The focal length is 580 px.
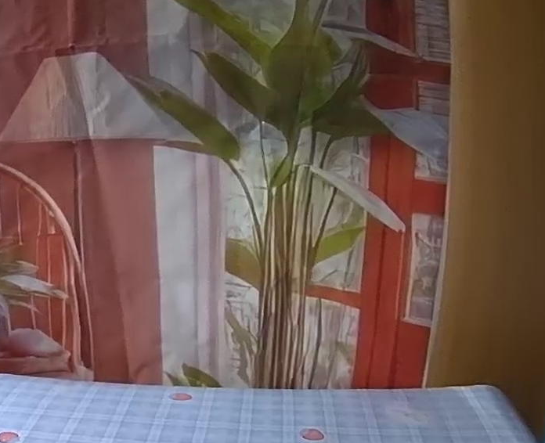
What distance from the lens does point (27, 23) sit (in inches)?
29.69

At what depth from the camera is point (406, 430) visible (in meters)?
0.69

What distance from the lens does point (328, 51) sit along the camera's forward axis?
75.4cm

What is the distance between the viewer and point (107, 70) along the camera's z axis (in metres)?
0.77

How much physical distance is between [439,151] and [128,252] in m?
0.47

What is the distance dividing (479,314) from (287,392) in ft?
1.05

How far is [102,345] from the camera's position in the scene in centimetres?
87.6

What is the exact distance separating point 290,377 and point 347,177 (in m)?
0.31

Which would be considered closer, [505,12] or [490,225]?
[505,12]

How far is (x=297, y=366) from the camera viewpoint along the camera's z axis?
2.825ft

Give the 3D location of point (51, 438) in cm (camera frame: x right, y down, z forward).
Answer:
(-25.9, 25.5, 62.2)

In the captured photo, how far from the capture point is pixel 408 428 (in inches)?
27.05

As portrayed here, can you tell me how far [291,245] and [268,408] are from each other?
0.23 m

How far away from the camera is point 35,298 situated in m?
0.85

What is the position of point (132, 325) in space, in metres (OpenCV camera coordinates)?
(-0.213, 0.159, 0.866)

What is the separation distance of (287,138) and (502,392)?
0.47m

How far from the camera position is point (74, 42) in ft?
2.49

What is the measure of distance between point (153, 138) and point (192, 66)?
0.12 metres

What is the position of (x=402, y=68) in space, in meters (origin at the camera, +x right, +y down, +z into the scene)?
(0.179, -0.207, 0.753)
